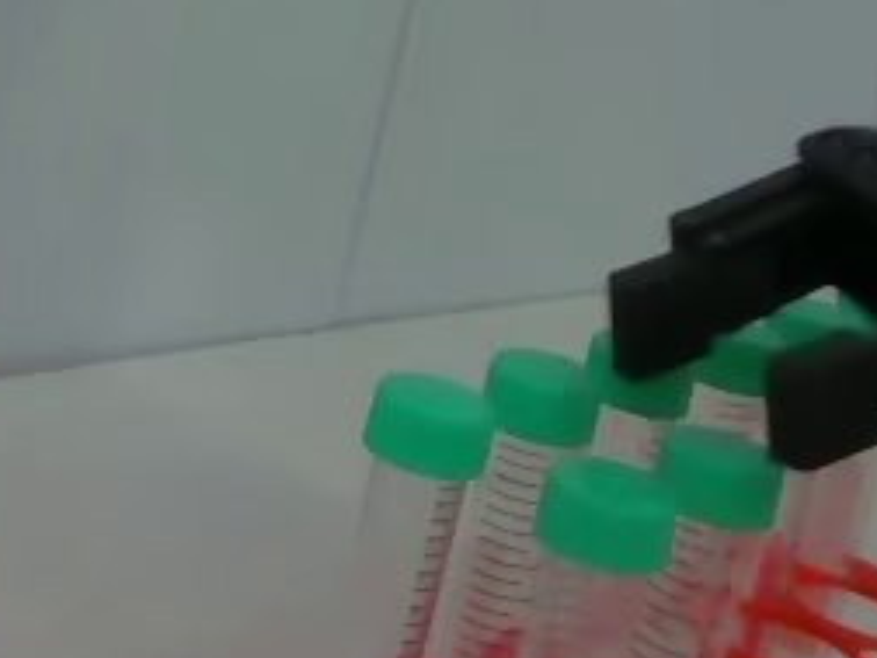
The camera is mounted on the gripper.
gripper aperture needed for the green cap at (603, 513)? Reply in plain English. Just about 2.0 cm.
